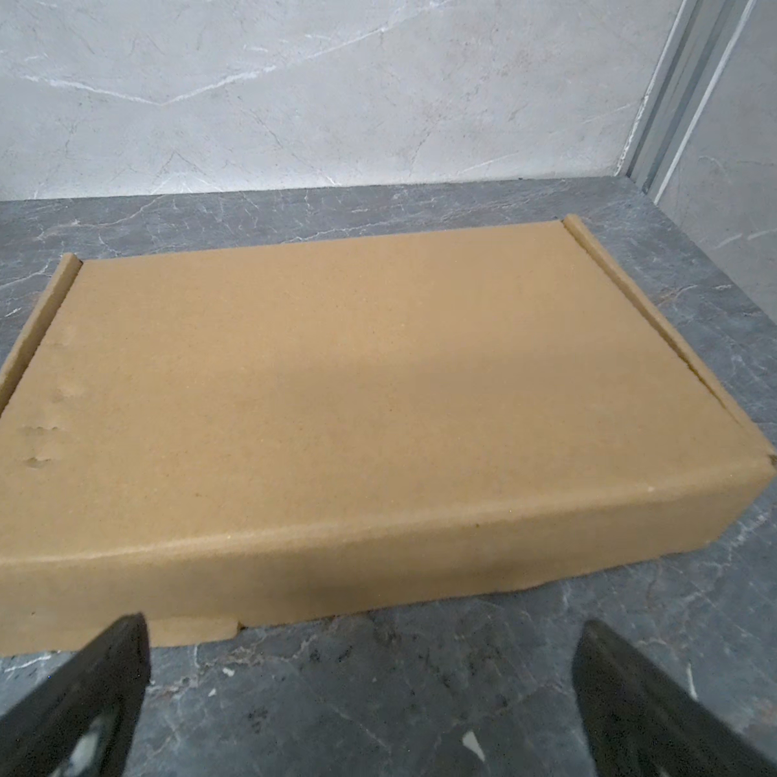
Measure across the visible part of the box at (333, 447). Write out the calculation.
True size: about 16.7 cm
Edge pixels: (318, 242), (346, 612)
Apparent size = sqrt((346 - 318)^2 + (612 - 242)^2) = 371 px
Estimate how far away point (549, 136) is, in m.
0.413
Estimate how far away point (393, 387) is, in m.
0.167
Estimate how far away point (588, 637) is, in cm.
8.6
